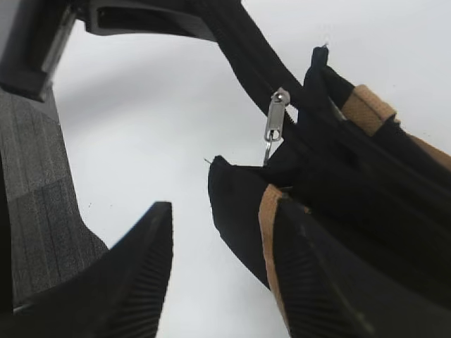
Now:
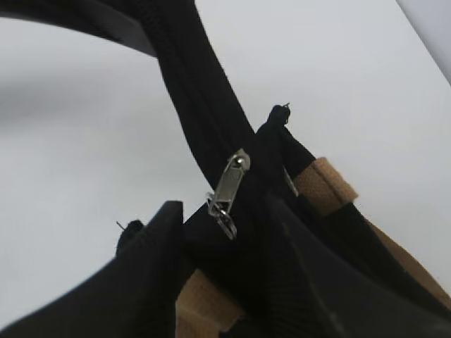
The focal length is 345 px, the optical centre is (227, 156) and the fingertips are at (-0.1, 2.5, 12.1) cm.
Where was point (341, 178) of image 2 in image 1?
[379, 99]
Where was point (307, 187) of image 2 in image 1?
[353, 113]
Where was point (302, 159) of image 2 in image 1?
[344, 89]
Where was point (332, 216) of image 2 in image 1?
[376, 134]
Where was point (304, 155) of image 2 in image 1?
[346, 86]
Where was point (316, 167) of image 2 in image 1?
[356, 94]
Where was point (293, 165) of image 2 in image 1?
[338, 96]
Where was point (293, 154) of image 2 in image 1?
[336, 87]
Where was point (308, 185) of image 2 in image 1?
[353, 111]
